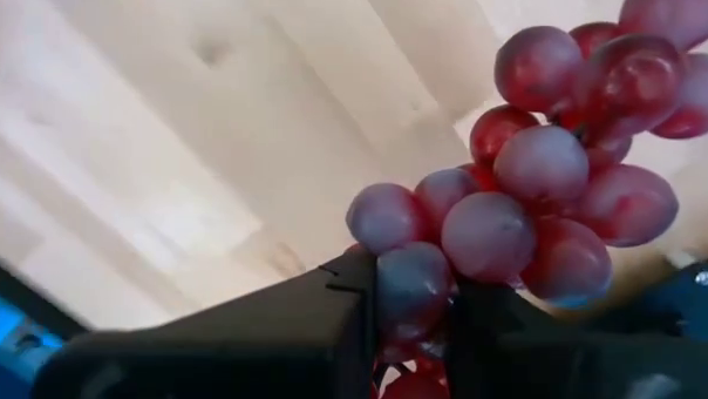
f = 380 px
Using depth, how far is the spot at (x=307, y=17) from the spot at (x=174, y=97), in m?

0.095 m

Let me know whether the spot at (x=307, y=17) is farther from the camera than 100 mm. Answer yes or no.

Yes

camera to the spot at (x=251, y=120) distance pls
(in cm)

23.0 cm

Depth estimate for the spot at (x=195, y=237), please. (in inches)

10.5 in

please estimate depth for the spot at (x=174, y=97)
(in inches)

9.0 in

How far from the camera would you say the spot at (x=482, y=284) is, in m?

0.076 m

